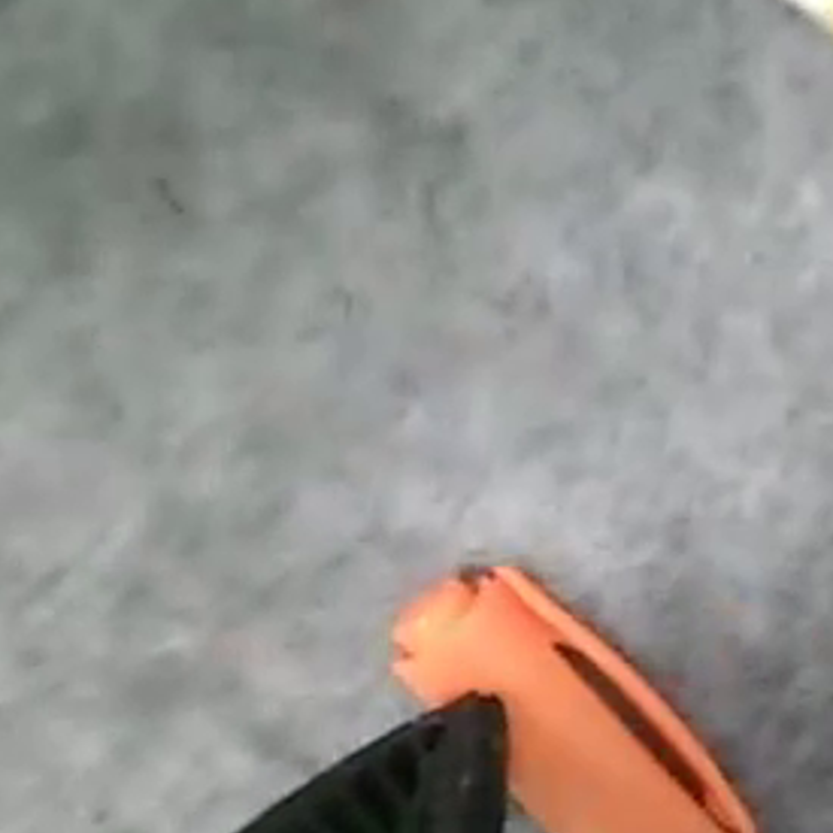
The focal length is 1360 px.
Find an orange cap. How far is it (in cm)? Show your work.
Position in the image: (613, 773)
Edges: (525, 806), (649, 685)
Size in pixels = √((649 - 525)² + (806 - 685)²) = 173 px
True size ≈ 1.6 cm
Distance from the camera = focal length × true size / size in pixels = 1360 × 1.6 / 173 = 12.6 cm
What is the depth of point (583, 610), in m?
0.124
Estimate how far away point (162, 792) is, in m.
0.124
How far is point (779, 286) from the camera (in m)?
0.118
